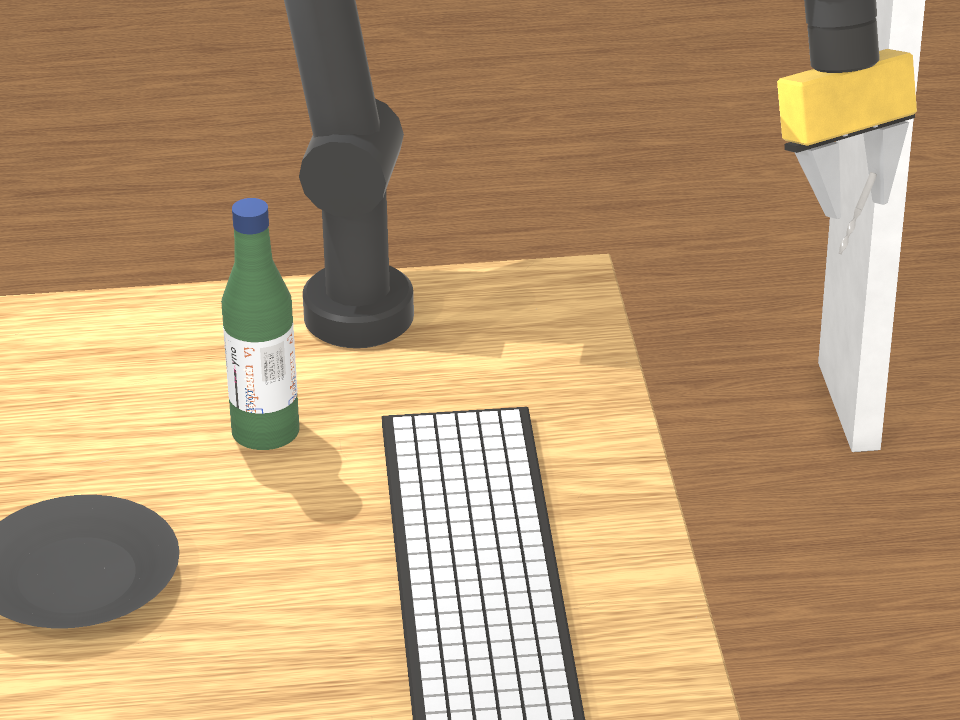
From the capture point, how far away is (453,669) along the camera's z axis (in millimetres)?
2037

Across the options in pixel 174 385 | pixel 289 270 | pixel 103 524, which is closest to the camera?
pixel 103 524

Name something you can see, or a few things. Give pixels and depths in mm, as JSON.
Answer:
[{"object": "bottle", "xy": [259, 337], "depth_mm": 2226}, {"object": "plate", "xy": [82, 560], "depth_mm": 2169}]

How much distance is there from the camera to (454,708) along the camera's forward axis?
2.001 m

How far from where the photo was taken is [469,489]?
2221 mm

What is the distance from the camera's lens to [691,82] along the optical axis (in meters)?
4.671

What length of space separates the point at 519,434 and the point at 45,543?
1.368ft

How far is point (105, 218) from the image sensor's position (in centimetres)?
432.0

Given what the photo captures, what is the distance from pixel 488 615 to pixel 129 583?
29.9 cm

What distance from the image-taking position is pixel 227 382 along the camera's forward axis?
237.8 centimetres

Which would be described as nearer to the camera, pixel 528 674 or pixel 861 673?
pixel 528 674

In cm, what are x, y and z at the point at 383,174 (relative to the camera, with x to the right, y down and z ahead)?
(-8.5, -16.3, 231.1)

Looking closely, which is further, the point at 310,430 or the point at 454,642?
the point at 310,430

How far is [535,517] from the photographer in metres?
2.193

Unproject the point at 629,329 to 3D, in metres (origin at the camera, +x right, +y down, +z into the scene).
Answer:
(0.139, -0.028, 2.441)

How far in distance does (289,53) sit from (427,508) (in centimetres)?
267.6

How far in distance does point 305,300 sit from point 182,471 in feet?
0.779

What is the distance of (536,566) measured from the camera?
7.012 feet
